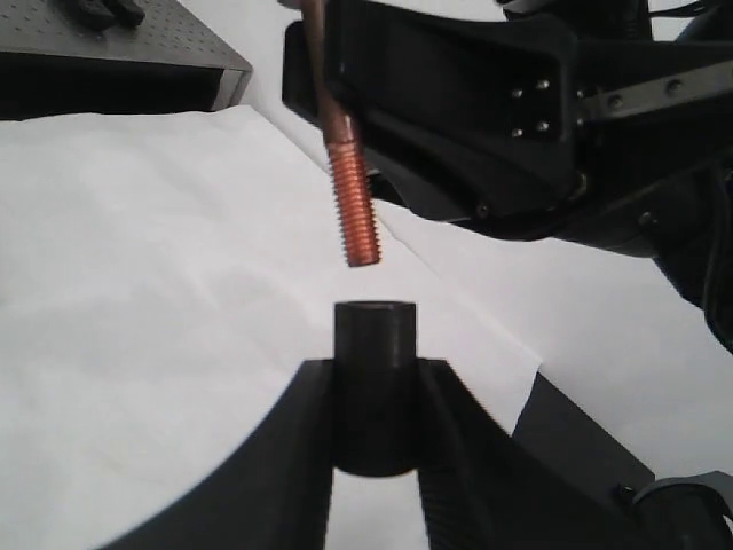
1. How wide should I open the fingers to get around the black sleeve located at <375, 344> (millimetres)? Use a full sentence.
The estimated width of the black sleeve located at <375, 344> is 15 mm.
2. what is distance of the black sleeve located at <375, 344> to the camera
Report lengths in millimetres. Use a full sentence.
Measured from the camera, the black sleeve located at <375, 344> is 106 mm away.
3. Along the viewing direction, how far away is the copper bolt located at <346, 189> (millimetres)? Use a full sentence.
The copper bolt located at <346, 189> lies at roughly 121 mm from the camera.
